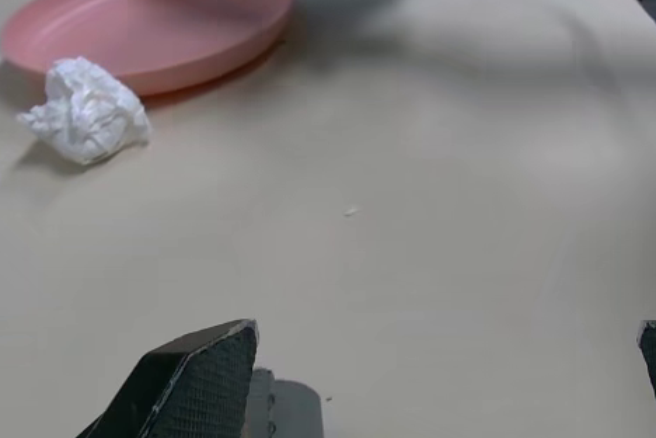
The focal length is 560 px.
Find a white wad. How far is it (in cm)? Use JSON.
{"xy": [87, 110], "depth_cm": 28.5}
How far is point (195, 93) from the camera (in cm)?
33.8
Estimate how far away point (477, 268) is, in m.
0.219
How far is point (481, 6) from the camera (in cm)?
39.1
